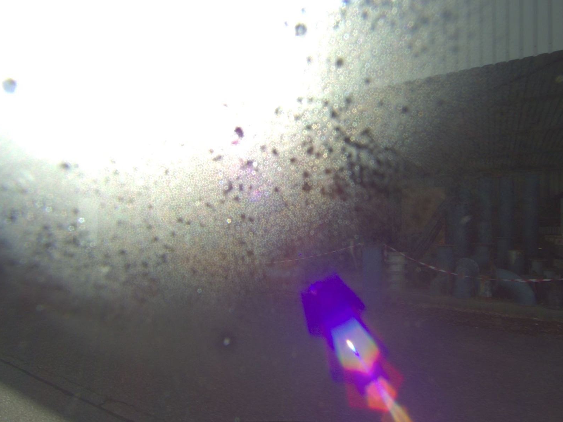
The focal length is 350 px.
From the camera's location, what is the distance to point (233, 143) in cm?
1597

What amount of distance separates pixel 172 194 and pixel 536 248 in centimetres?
1096

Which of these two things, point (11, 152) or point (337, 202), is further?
point (337, 202)

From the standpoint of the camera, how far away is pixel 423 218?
13.5 meters

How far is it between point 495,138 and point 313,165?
8.63 meters

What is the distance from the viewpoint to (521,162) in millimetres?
16482

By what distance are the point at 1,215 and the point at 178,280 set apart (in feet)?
49.9

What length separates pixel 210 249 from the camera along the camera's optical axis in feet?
32.9

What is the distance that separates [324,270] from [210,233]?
3.53 m

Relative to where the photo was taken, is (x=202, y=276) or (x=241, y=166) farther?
(x=241, y=166)

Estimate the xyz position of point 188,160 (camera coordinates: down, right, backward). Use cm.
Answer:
(-275, -535, -1980)

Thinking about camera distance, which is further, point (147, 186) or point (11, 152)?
point (11, 152)

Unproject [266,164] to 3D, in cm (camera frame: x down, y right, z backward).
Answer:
(-252, -85, -1964)

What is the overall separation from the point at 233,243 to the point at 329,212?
1231 cm

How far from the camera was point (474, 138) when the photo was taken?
13.5 meters

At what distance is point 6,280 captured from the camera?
28.2 feet

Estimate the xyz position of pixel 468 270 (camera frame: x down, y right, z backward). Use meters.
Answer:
(1.10, 3.57, -6.61)

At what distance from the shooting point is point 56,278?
8.71m

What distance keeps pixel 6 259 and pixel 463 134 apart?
18.2m

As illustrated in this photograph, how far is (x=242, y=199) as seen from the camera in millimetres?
16012

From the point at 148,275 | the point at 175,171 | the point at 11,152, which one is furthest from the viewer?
the point at 175,171

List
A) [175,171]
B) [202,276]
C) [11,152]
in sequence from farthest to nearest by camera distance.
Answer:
[175,171] > [11,152] > [202,276]

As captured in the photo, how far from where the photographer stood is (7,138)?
15.2 metres
